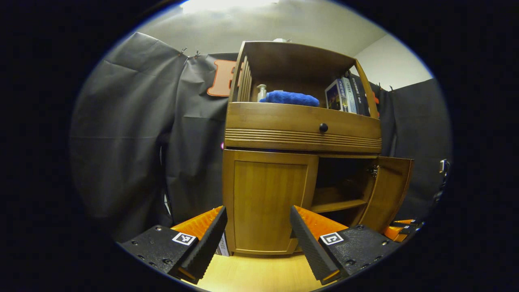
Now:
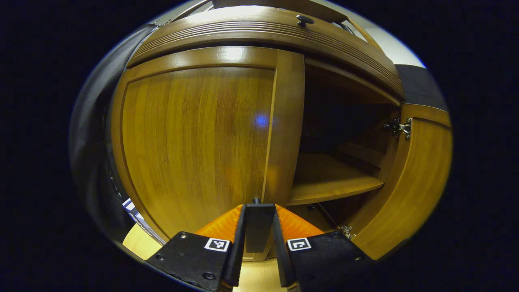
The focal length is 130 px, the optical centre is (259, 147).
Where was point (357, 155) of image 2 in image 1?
[352, 187]
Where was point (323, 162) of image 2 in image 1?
[330, 192]
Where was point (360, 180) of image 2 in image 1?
[349, 202]
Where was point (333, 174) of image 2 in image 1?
[334, 200]
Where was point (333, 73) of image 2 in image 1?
[332, 158]
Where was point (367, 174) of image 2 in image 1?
[356, 198]
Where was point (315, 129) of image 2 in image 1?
[327, 171]
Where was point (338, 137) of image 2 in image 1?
[341, 175]
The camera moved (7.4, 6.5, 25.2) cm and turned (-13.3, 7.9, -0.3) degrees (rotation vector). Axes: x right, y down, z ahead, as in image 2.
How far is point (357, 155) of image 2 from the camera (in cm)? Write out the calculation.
Same point in image 1: (352, 187)
Lens distortion: too large to triangulate
Depth ≈ 28.9 cm
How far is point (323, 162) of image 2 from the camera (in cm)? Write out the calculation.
Same point in image 1: (330, 192)
Lens distortion: too large to triangulate
Depth ≈ 32.6 cm
